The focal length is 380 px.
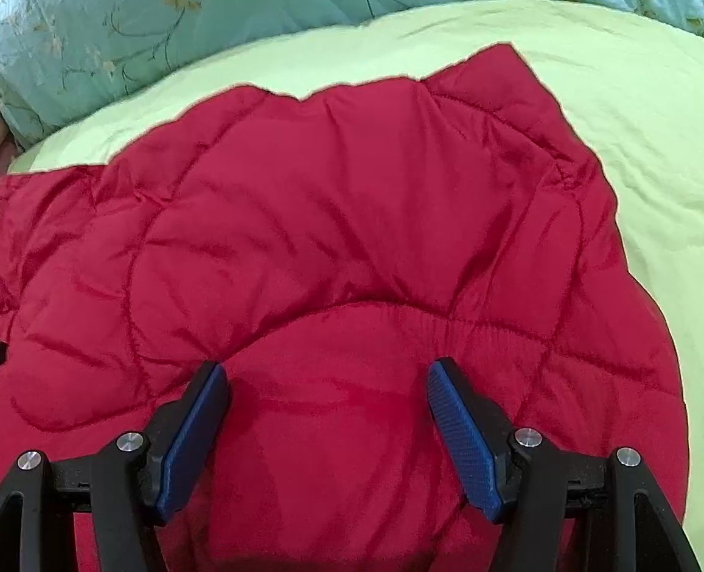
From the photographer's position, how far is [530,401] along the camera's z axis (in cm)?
10.6

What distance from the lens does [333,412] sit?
11.1cm

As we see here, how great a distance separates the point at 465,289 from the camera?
0.128 m

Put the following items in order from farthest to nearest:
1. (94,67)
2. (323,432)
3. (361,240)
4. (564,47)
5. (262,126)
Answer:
1. (94,67)
2. (564,47)
3. (262,126)
4. (361,240)
5. (323,432)

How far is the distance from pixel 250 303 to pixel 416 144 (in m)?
0.090

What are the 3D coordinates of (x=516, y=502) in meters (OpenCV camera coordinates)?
(0.034, 0.043, 0.061)

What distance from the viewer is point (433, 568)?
8.4 cm

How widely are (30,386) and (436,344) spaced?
0.574 feet

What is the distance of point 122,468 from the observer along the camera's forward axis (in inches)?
2.37

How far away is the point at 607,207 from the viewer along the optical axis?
12.4 centimetres

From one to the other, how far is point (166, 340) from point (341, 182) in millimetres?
90

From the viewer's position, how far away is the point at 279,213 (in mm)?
139

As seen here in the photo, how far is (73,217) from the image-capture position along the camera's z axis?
0.668 feet

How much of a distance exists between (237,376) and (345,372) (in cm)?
3.7

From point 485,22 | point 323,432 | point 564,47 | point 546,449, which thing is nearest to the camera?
point 546,449

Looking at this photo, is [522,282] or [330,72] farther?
[330,72]

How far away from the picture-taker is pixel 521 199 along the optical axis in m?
0.134

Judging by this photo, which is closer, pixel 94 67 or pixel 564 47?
pixel 564 47

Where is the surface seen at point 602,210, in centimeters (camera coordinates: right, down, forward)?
(10.1, -2.9, 12.4)

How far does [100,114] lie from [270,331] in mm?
597

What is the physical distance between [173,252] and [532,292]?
0.457ft

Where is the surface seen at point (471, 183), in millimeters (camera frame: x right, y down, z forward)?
(47, -39, 136)
